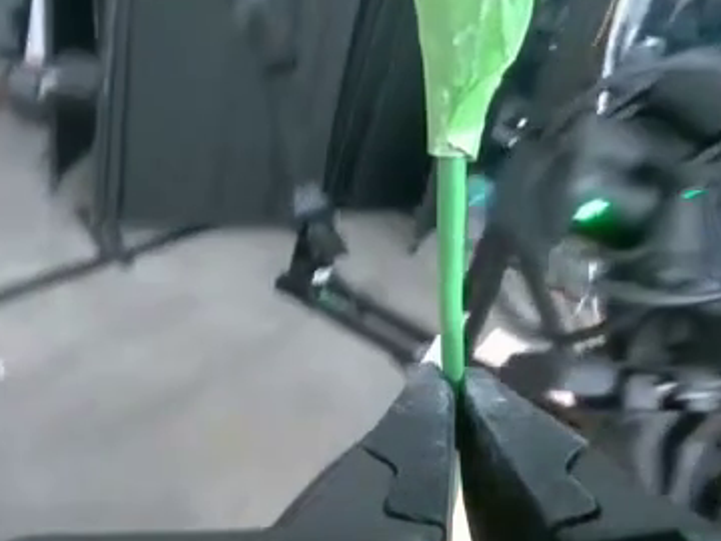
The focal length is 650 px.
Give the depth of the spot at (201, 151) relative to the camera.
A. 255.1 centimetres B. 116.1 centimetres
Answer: A.
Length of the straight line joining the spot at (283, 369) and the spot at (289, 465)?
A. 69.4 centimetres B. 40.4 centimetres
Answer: B.
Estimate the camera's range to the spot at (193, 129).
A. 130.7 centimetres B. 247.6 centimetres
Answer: B.
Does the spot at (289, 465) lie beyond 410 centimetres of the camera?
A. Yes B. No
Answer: B.
